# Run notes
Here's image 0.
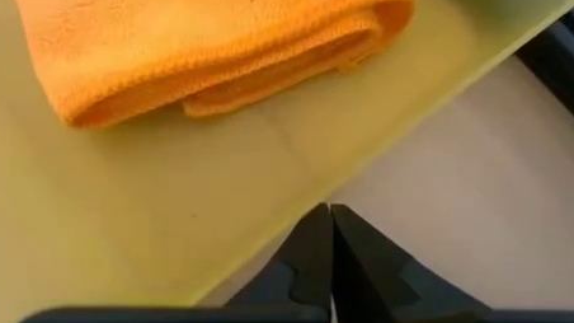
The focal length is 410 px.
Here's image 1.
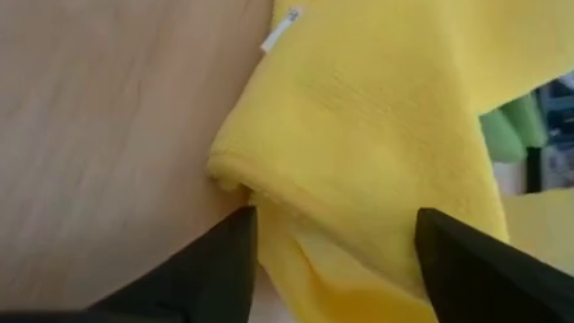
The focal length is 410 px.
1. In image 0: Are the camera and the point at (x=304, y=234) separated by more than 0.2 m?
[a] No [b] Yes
a
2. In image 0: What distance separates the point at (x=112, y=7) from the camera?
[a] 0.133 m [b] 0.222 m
a
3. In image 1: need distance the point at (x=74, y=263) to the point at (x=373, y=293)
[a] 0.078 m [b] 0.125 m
a
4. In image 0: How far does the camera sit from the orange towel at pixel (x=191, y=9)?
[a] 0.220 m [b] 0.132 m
b
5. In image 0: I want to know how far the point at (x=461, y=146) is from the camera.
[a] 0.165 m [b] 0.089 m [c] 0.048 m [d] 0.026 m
a
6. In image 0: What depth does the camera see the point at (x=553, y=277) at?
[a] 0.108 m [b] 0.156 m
b
